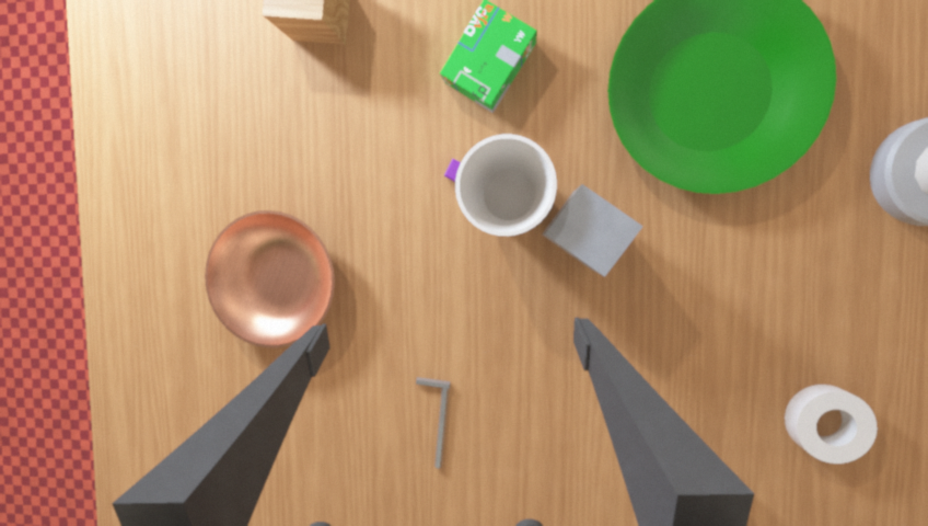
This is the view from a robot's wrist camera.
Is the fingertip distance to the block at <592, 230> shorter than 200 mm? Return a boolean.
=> false
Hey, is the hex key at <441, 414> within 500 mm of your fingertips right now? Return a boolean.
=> true
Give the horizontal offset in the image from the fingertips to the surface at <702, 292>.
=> 217 mm to the right
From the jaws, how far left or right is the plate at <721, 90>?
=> 225 mm to the right
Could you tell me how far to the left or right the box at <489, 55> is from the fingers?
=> 22 mm to the right
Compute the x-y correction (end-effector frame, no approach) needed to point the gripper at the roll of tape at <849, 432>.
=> 335 mm to the right, 208 mm down
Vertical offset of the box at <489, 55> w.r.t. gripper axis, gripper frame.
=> 95 mm up
